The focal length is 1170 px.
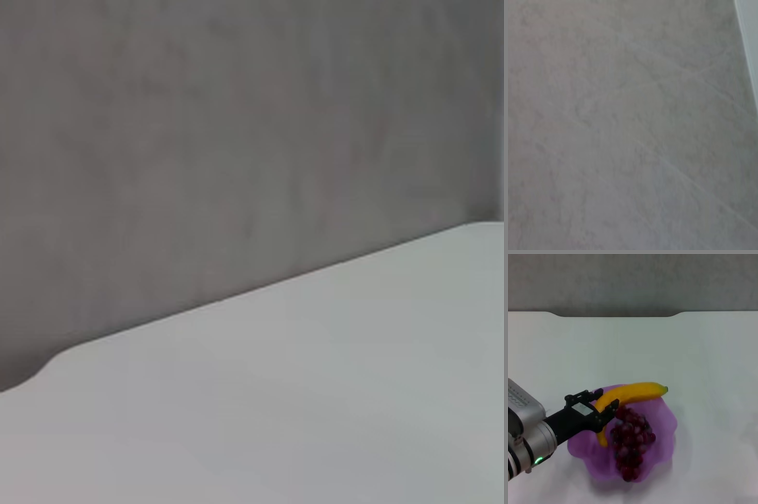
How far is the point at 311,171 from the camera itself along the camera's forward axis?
721mm

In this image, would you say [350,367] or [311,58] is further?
[311,58]

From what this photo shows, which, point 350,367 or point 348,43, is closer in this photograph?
point 350,367

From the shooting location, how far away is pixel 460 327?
644 millimetres

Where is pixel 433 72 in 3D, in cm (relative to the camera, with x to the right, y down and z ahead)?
(12.0, -11.9, 78.2)

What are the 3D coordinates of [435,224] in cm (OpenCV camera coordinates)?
(12.6, -1.9, 81.6)

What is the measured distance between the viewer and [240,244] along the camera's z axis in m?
0.691

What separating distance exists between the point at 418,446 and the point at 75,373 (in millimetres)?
179

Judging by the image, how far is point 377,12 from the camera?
0.728m

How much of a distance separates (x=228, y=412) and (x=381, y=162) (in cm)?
27.5

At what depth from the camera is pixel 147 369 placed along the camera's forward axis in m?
0.590

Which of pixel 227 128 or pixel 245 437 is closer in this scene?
pixel 245 437

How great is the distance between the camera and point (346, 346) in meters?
0.618

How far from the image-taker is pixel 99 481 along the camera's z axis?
480mm

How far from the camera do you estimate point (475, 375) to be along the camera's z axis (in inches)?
22.82

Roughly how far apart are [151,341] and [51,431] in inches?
4.46

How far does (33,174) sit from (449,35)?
0.332 m

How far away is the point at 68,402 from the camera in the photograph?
556 millimetres

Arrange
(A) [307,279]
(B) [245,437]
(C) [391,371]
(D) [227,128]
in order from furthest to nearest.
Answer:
(A) [307,279], (D) [227,128], (C) [391,371], (B) [245,437]

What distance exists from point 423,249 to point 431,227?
4.0 cm

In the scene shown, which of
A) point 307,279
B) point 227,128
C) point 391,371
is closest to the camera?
point 391,371

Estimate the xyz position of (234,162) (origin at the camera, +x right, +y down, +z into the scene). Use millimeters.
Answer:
(-10, -51, 674)

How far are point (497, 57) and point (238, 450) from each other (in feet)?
1.402
